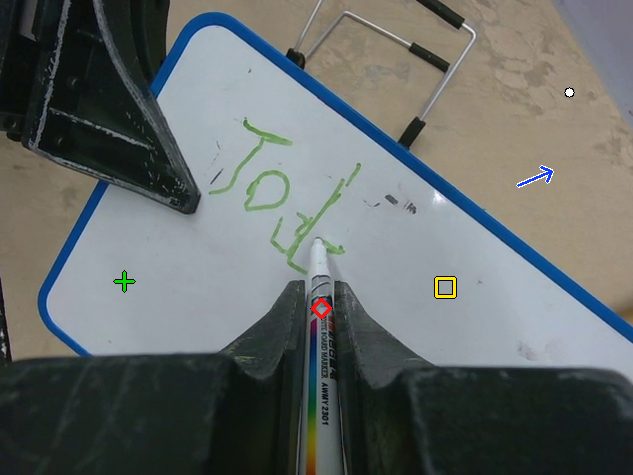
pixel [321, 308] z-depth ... 14 cm.
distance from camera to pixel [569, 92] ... 48 cm.
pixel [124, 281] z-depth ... 22 cm.
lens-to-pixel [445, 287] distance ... 19 cm.
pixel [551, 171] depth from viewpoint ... 44 cm.
